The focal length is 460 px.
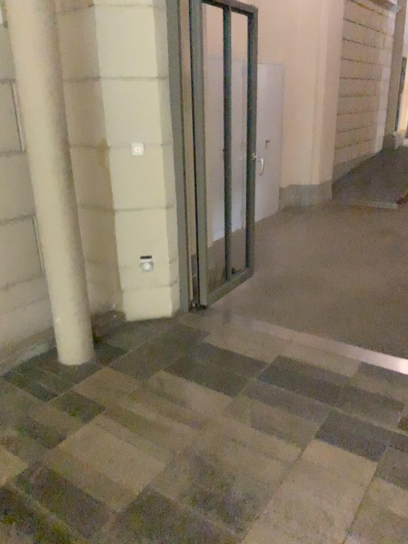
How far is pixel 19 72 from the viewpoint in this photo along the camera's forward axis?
2.26 m

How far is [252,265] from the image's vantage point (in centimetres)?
436

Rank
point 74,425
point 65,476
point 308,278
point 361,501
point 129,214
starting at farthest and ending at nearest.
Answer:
1. point 308,278
2. point 129,214
3. point 74,425
4. point 65,476
5. point 361,501

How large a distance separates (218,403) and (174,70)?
204 centimetres

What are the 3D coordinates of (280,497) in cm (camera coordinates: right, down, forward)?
(30, 90, 181)

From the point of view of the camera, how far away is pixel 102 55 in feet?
8.82

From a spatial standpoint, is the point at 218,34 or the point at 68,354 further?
the point at 218,34

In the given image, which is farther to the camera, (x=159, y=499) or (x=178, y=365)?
(x=178, y=365)

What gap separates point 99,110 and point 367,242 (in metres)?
3.24

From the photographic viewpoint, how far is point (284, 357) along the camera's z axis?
2.80 meters

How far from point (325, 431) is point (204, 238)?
1899mm

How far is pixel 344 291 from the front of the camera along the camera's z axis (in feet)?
12.2

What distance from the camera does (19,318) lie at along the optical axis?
2936mm

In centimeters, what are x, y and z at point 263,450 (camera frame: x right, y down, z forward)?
(26, 81, 206)

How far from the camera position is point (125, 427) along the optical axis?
222 centimetres

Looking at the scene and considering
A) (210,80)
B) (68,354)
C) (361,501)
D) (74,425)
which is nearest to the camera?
(361,501)

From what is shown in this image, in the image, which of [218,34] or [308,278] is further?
[218,34]

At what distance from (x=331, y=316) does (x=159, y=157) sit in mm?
1654

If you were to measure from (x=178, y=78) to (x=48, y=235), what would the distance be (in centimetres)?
131

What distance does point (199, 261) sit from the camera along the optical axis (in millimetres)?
3609

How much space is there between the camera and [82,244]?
323cm

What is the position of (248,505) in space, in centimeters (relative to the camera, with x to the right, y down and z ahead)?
(17, 91, 177)

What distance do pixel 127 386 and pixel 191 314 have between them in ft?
3.20
